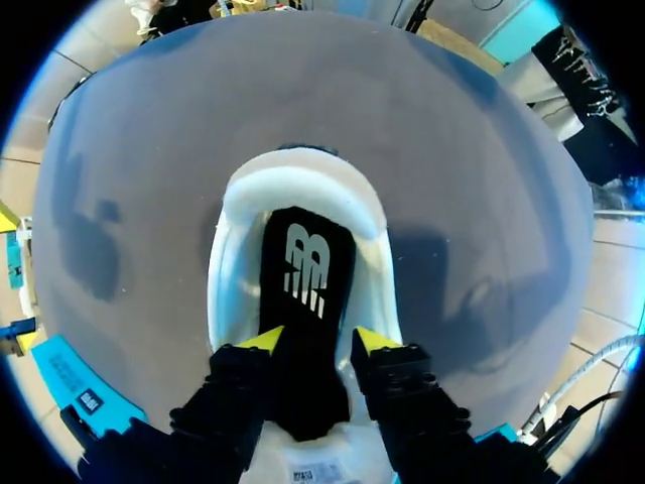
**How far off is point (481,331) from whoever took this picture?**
18.5cm.

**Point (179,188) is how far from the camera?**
Roughly 16.3cm.

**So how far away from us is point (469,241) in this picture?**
Roughly 17.6cm from the viewpoint.

